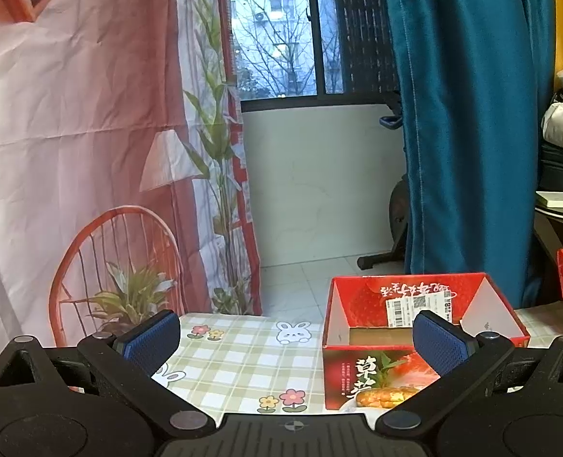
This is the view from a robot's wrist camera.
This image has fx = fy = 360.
[request] Check whether the camera can see a red box.
[reply] yes
[request] is the spot at pixel <253, 167> more distant from the lens than the checked table near <229, 360>
[reply] yes
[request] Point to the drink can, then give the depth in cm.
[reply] I can't spot any drink can.
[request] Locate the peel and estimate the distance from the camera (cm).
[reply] I can't tell, because I don't see any peel.
